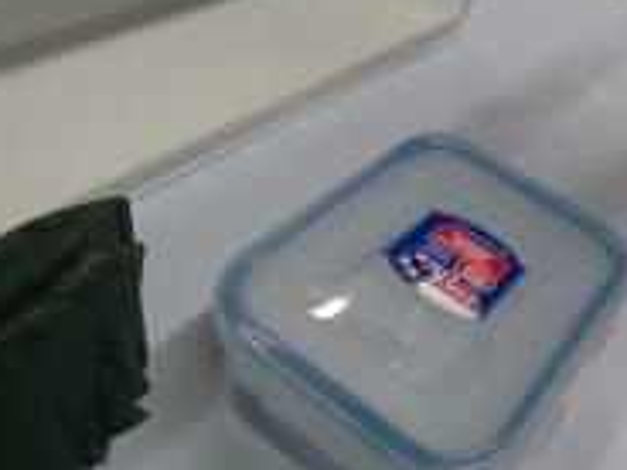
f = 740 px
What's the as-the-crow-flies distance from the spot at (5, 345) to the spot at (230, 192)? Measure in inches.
Somewhere around 9.4 in.

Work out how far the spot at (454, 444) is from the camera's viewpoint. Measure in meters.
0.180 m from the camera.

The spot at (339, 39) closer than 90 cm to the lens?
yes

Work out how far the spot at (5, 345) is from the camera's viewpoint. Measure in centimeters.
I'd estimate 7.0 cm.

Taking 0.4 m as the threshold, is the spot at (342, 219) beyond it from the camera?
no

